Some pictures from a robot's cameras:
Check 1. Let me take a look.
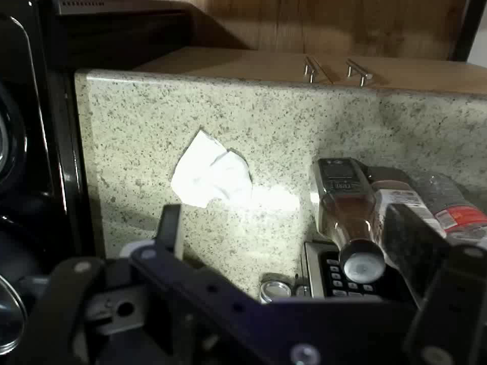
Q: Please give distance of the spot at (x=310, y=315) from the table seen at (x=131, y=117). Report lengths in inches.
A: 19.6
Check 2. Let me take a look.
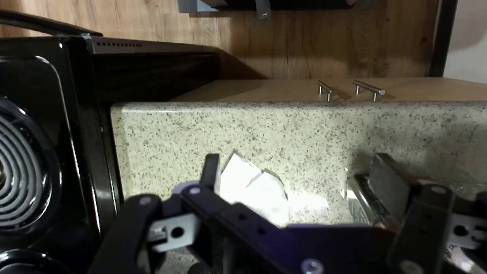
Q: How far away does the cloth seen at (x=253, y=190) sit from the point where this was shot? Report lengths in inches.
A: 16.5
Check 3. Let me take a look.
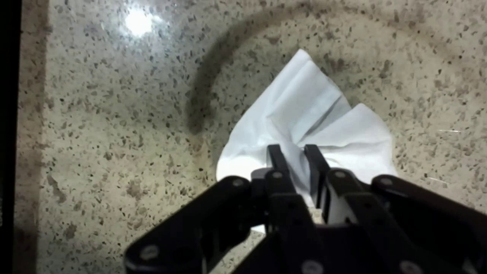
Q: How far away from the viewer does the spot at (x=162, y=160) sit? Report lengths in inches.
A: 7.9
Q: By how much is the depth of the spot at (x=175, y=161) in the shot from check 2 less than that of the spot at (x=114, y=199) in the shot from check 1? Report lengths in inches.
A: 6.7
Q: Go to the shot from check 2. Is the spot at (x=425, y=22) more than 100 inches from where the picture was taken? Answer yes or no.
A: No.
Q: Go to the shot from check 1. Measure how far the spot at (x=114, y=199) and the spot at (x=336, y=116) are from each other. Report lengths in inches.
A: 14.5
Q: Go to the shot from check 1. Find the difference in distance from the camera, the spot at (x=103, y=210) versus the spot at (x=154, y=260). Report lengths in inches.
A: 19.8
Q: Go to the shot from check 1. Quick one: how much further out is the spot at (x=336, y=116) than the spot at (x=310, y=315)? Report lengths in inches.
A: 16.8
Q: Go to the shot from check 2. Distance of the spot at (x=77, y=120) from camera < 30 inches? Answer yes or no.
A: Yes.
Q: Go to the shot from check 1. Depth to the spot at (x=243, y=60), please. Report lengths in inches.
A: 38.7
